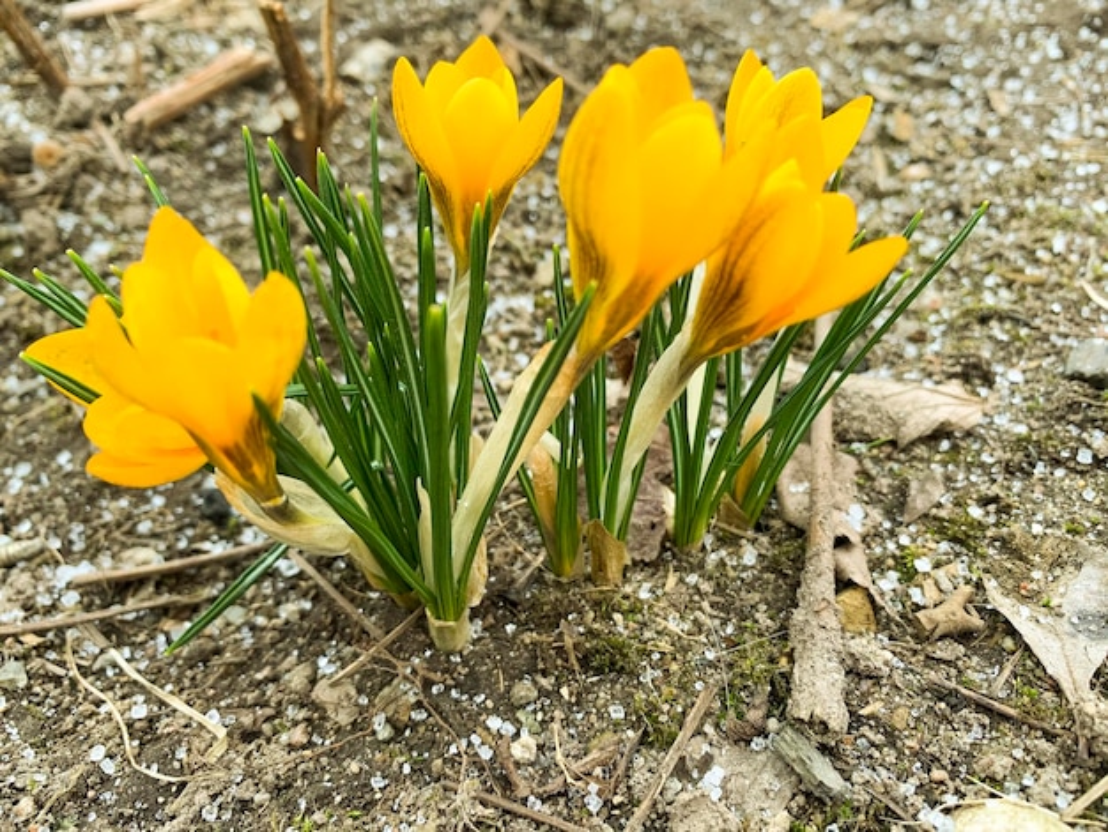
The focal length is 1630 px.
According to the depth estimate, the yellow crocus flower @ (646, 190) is 10 inches from the camera.
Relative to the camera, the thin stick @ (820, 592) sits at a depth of 14 inches.
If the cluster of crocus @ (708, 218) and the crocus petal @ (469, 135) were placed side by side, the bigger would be the cluster of crocus.
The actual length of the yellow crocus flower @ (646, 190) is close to 2 inches.
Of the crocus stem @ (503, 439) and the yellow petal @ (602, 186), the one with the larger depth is the crocus stem.
